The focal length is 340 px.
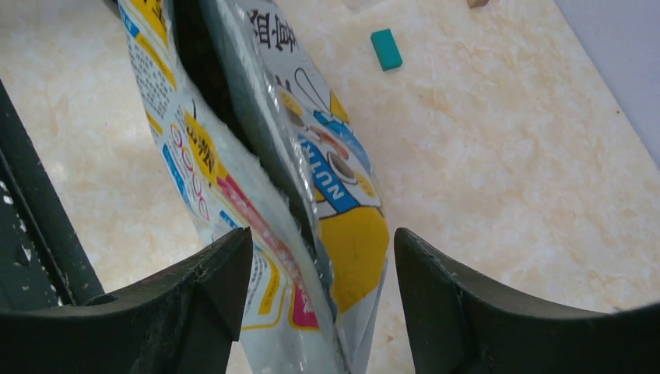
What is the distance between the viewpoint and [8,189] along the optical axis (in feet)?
1.192

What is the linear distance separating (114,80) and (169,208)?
0.167 meters

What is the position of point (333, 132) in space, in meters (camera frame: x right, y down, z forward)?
(0.002, -0.041, 0.245)

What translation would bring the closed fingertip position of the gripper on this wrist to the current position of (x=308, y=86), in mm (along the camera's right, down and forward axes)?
(-13, -102, 116)

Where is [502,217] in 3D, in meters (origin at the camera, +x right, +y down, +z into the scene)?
(0.222, 0.037, 0.433)

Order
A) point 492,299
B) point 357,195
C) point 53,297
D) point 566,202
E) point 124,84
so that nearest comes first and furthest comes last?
point 492,299 < point 357,195 < point 53,297 < point 124,84 < point 566,202

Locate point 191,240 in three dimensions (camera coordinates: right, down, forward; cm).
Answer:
(-15.8, 5.8, 38.0)

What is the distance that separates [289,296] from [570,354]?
140 mm

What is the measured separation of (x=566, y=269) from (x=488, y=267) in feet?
0.364

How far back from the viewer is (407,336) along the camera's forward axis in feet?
1.299

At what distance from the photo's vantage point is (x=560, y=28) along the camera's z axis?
0.485 m

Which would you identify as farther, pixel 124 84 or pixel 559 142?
pixel 559 142

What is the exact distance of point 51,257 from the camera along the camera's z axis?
363 millimetres

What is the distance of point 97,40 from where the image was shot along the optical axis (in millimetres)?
398

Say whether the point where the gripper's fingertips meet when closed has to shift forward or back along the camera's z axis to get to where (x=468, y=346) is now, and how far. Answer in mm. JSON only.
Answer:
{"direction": "back", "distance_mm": 76}

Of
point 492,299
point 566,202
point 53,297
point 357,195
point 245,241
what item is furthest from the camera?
point 566,202

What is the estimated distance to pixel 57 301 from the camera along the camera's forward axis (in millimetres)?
351

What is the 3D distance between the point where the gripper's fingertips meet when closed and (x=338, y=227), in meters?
0.028

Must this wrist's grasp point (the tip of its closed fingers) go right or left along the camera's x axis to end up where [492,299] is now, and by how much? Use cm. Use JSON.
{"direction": "right", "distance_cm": 4.0}

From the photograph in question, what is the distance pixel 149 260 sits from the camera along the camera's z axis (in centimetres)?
37.2

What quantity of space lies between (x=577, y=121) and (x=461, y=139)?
181mm

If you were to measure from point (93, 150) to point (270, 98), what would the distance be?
347 millimetres

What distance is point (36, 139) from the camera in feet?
1.227

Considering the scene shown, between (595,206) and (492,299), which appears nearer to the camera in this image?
(492,299)

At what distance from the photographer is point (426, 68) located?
0.448m

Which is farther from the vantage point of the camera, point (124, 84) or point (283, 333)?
point (124, 84)

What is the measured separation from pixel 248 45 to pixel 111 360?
0.373 feet
